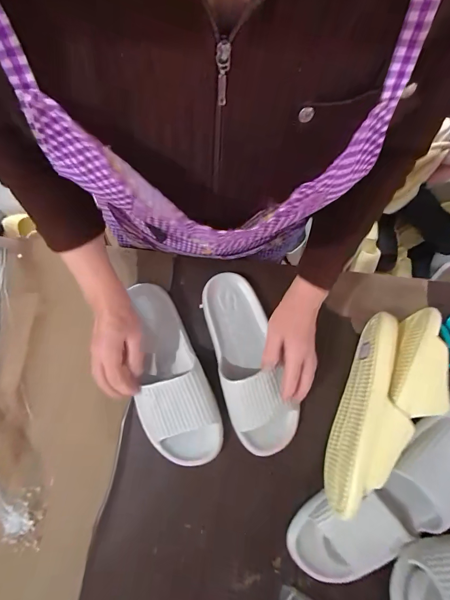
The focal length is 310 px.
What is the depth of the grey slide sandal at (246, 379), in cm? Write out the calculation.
Opposite edges: (214, 275), (278, 452)
True span ≈ 27.5 cm
Apparent span = sqrt((278 - 214)^2 + (452 - 275)^2) = 188 px
Depth = focal length * true span / apparent span = 310 * 27.5 / 188 = 45.3 cm
